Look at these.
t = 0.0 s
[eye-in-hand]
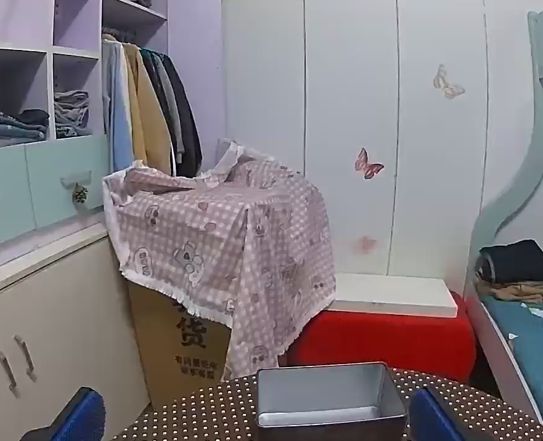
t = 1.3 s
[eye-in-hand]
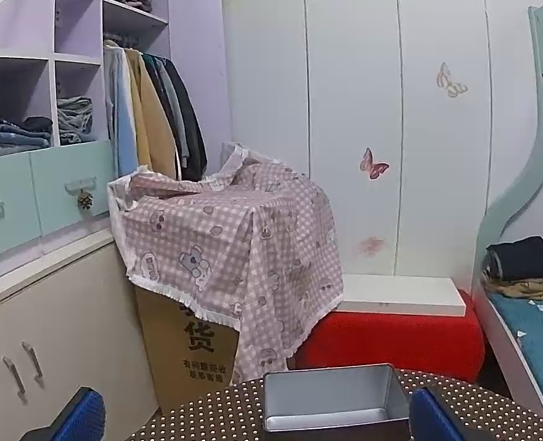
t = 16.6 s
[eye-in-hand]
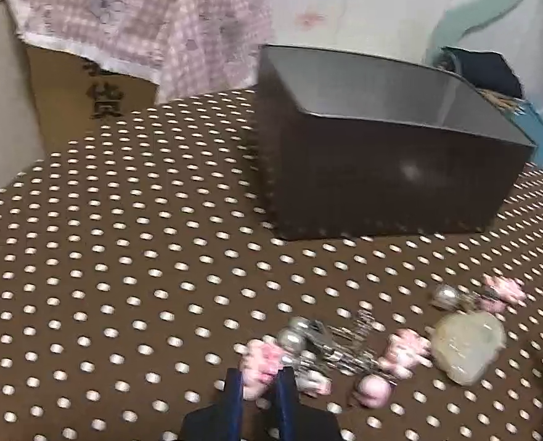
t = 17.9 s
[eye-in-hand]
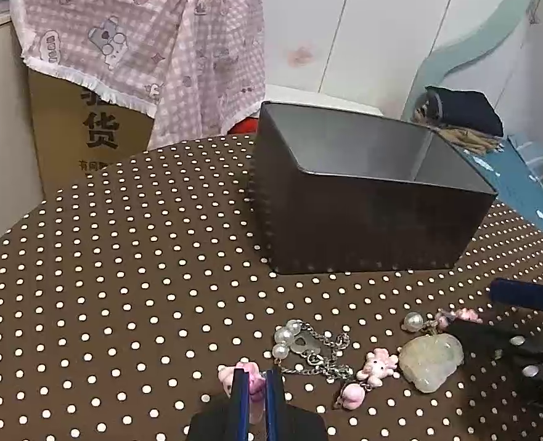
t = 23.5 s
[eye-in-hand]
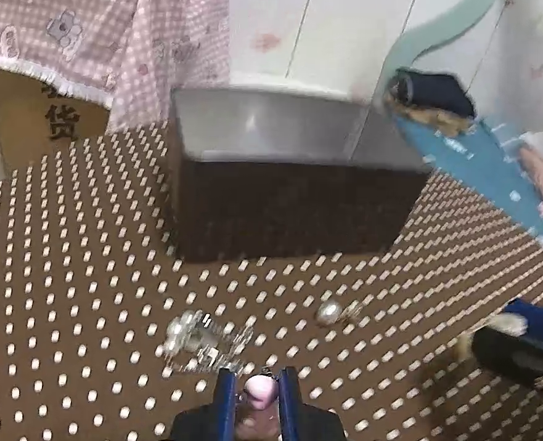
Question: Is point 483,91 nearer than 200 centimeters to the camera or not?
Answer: Yes

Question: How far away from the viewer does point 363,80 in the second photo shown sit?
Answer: 152.7 centimeters

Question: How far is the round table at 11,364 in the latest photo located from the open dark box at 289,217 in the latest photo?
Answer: 15.8 centimeters

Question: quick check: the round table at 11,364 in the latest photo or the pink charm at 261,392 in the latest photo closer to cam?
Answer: The pink charm

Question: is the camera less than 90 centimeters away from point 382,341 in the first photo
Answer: No

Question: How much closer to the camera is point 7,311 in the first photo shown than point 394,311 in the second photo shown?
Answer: 69.8 centimeters

